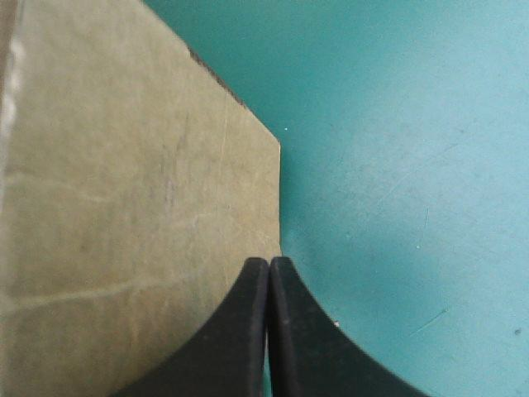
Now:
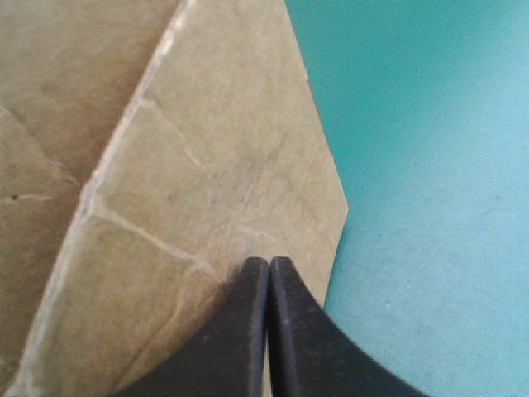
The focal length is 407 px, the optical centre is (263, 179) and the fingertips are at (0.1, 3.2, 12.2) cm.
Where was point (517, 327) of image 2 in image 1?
[459, 254]
